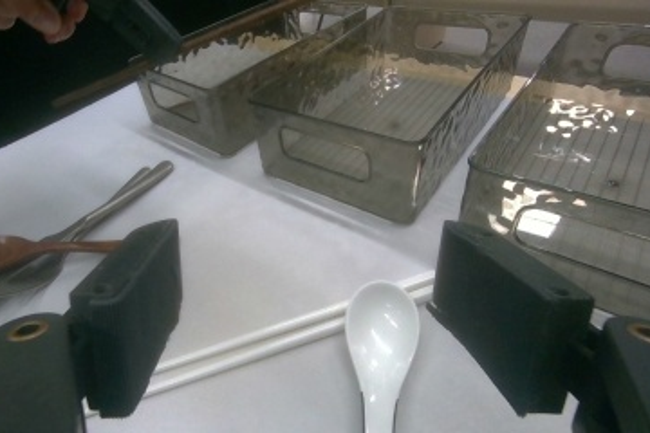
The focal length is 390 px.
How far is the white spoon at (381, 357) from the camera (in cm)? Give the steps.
True size ≈ 3.3 cm
Endpoints: (352, 357), (412, 357)
Size in the image = 412 - 352 = 60 px
Depth = focal length * true size / size in the image = 390 * 3.3 / 60 = 21.4 cm
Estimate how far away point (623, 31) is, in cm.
34.4
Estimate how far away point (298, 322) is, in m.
0.257
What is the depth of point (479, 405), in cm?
20.5
